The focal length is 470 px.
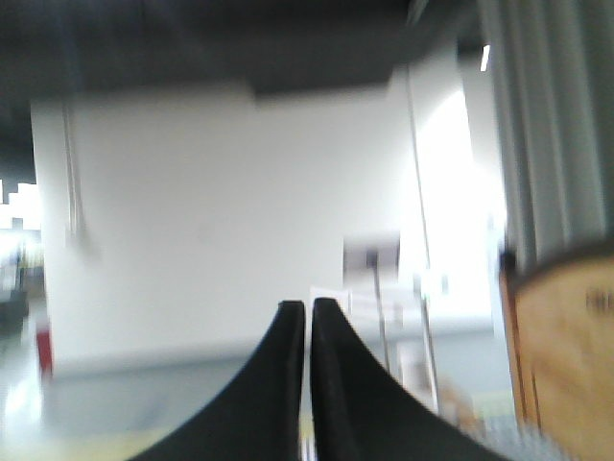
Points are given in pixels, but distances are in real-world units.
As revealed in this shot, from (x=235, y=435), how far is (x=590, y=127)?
49.25 inches

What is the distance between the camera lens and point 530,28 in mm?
1381

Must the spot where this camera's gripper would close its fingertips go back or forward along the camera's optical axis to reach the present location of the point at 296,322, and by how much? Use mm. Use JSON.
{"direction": "back", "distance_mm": 19}

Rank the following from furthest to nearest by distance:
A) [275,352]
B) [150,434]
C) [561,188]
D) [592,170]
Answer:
[150,434]
[561,188]
[592,170]
[275,352]

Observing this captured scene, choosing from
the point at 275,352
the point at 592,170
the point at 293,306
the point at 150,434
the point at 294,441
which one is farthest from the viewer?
the point at 150,434

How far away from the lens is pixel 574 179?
1.176 metres

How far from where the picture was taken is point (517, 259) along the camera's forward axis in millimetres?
1436

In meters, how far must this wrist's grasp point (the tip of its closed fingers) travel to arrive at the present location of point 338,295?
1.646

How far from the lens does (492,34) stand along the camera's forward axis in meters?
1.621

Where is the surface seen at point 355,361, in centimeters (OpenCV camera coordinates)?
(0.9, 2.6, 8.6)

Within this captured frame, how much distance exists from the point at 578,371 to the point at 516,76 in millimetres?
865

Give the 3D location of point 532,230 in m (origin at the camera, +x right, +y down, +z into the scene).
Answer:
(0.672, 0.046, 1.425)

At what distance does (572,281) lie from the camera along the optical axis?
113.4 cm

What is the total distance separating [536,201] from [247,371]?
1.457 meters

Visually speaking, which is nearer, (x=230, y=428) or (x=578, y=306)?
(x=230, y=428)

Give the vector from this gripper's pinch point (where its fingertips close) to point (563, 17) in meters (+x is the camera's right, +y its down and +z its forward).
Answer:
(0.652, -0.533, 1.099)

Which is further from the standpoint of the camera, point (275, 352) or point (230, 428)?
point (275, 352)

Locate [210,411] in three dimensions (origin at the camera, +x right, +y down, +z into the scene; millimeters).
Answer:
(-14, 29, 71)

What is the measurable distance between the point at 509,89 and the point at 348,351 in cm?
160.6

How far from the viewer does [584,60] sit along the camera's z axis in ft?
3.675

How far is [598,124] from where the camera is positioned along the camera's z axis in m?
1.088

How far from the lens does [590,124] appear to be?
1.100m

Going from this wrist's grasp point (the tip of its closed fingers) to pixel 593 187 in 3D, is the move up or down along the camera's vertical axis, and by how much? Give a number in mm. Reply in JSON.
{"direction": "up", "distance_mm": 94}

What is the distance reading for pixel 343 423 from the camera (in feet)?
0.221

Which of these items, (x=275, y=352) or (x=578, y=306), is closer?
(x=275, y=352)

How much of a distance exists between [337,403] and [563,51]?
1.383 m
